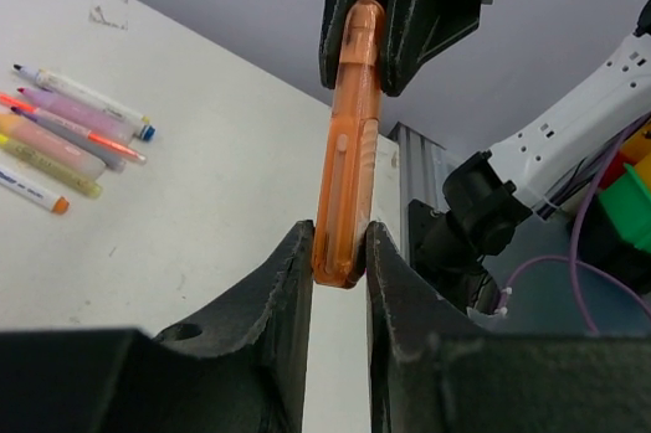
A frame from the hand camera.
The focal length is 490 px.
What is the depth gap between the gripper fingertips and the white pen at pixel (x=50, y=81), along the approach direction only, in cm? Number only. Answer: 28
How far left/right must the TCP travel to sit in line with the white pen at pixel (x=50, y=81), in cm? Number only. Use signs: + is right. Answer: -30
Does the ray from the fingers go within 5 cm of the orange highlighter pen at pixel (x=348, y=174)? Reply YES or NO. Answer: YES
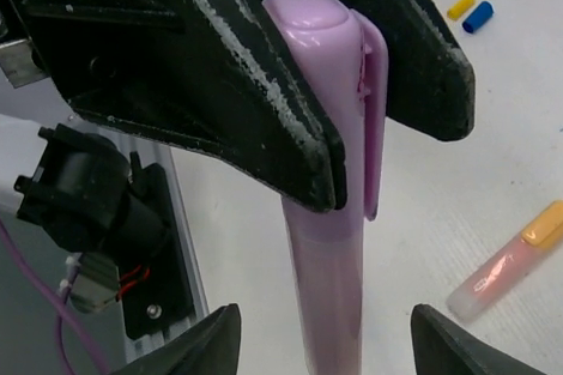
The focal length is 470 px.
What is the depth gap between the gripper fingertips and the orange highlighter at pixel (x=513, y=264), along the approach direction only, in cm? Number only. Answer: 12
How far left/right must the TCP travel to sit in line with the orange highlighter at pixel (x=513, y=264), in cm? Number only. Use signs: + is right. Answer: 14
